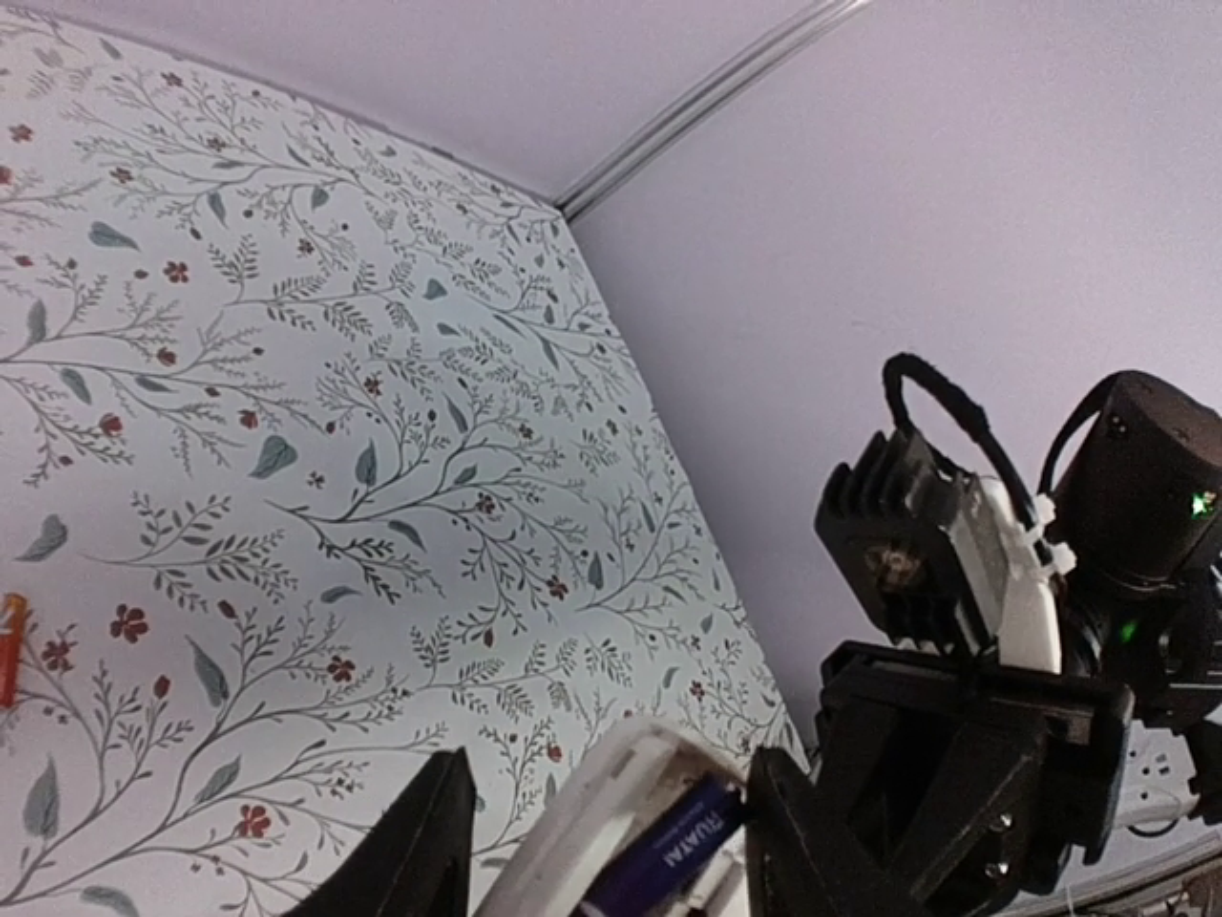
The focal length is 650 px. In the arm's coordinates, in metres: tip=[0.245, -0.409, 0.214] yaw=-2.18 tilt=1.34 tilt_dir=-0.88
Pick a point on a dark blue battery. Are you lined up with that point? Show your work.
Dark blue battery: at (680, 841)
Where the gripper would land, going straight down: (607, 786)
Gap right in the image ~ 0.006 m
Gap up in the image ~ -0.010 m
Image right, in the arm's axes = (cos(yaw), sin(yaw)) = (cos(-2.18), sin(-2.18)) = (-0.572, -0.820)
Image up, in the arm's axes = (-sin(yaw), cos(yaw)) = (0.820, -0.572)
Move = gap right * image right + gap up * image up = 0.006 * (-0.572, -0.820) + (-0.010) * (0.820, -0.572) = (-0.012, 0.001) m
Goal = tip + move = (0.245, -0.409) + (-0.012, 0.001) = (0.233, -0.408) m
Distance to move = sqrt((-0.012)**2 + 0.001**2) = 0.012 m
Lined up (within 0.02 m)? 0.012 < 0.02, so yes
